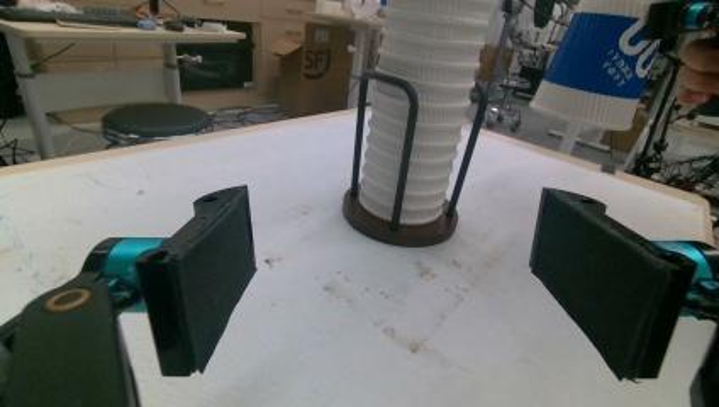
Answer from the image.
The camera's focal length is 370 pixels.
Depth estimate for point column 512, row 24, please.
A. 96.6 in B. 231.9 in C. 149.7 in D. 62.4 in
C
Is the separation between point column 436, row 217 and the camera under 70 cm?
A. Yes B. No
A
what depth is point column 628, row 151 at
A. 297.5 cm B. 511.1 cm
A
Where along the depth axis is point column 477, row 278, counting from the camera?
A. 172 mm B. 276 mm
B
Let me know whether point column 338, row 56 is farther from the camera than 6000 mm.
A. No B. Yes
A
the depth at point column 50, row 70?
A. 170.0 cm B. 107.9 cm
A
